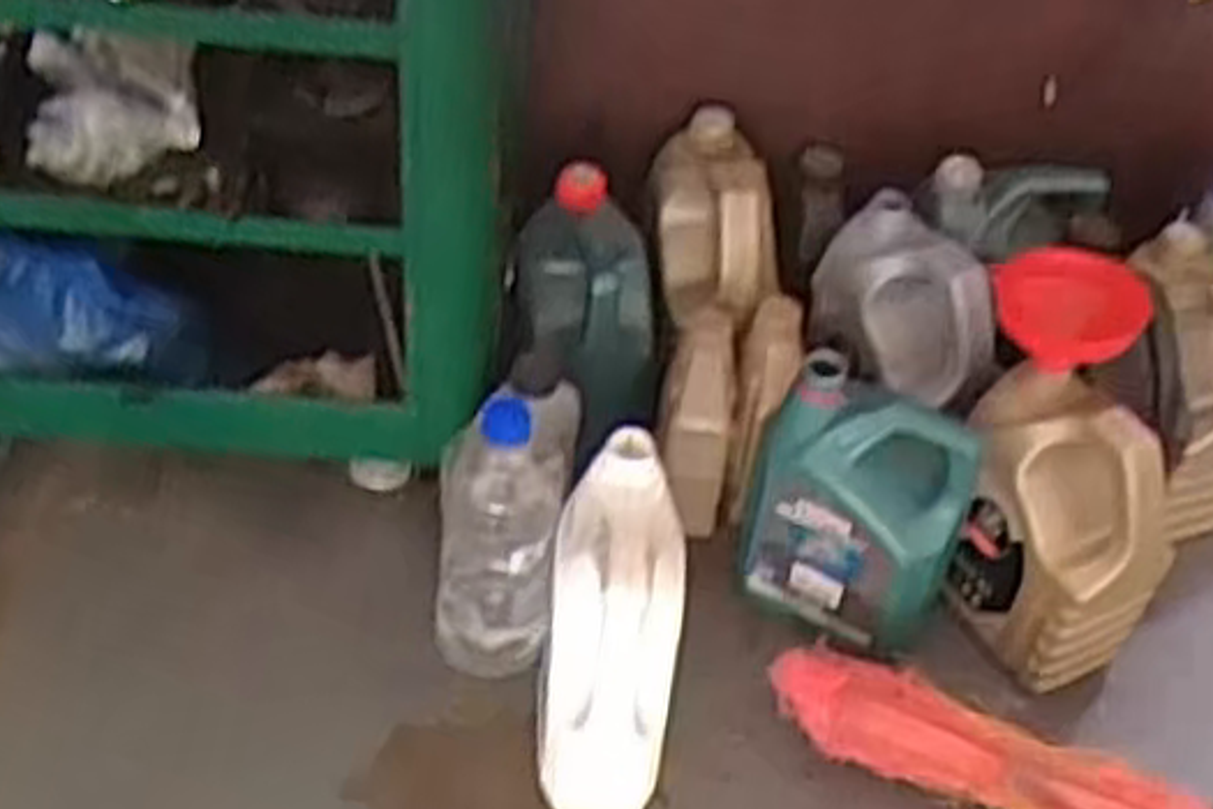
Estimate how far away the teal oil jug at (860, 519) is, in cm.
146.0
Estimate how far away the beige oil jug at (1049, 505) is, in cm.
147.6
